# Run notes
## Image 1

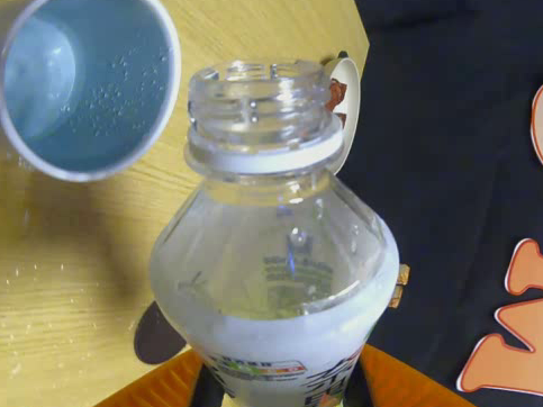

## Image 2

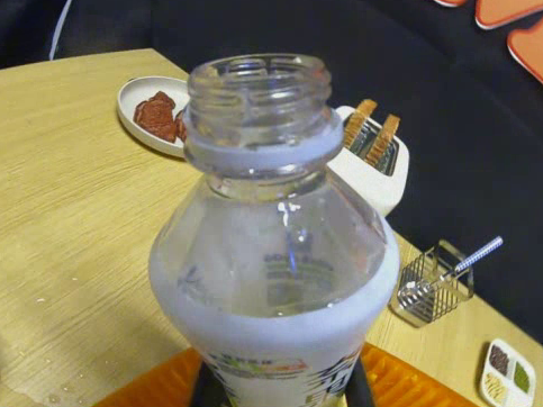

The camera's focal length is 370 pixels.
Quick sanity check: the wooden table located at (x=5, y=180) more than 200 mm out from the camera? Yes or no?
yes

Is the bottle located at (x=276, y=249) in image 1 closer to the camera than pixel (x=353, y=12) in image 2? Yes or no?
yes

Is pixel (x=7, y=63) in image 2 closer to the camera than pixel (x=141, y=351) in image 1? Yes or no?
no

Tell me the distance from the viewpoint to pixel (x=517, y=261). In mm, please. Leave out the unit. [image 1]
572

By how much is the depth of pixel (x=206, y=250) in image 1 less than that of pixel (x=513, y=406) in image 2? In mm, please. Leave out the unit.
284

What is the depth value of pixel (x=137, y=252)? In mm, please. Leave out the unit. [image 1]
344

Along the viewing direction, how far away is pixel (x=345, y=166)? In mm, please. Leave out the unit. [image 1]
764

